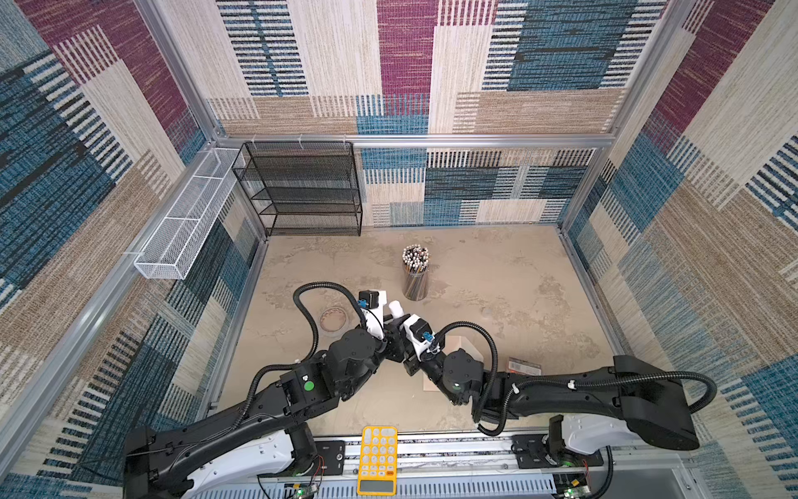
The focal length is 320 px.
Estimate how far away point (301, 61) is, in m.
0.792
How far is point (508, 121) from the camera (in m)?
0.935
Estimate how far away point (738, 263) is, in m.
0.617
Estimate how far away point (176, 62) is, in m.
0.769
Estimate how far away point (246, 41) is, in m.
0.759
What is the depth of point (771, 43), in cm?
55.3
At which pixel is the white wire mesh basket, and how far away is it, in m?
(168, 253), 0.713 m
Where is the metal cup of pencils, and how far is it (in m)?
(415, 257), 0.892 m
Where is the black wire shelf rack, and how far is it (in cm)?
(295, 188), 111.5 cm
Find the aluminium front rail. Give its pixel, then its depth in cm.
(452, 461), 74.9 cm
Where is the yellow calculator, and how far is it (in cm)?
(378, 450), 74.8 cm
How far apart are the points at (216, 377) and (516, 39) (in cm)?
122.3
